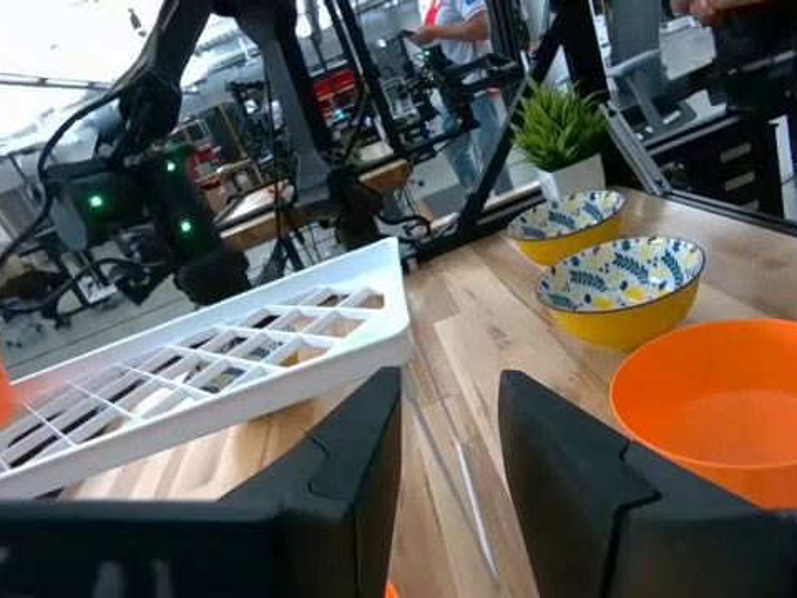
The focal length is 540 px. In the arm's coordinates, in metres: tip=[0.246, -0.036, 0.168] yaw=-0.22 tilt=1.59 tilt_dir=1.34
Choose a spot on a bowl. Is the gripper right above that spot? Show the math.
Bowl: pixel (618, 291)
Spot straight below the gripper: below the image
Error right in the image ≈ 0.126 m
Error up in the image ≈ 0.340 m
Image right, in the arm's axes = (cos(yaw), sin(yaw)) = (cos(-0.22), sin(-0.22)) = (0.976, -0.218)
Image up, in the arm's axes = (-sin(yaw), cos(yaw)) = (0.218, 0.976)
Move = error right · image right + error up · image up = 0.126 · (0.976, -0.218) + 0.340 · (0.218, 0.976) = (0.197, 0.304) m
Target = tip + move = (0.246, -0.036) + (0.197, 0.304) = (0.443, 0.268) m
Distance to move = √(0.197² + 0.304²) = 0.362 m
Lined up (within 0.02 m)? 0.362 ≥ 0.02, so no
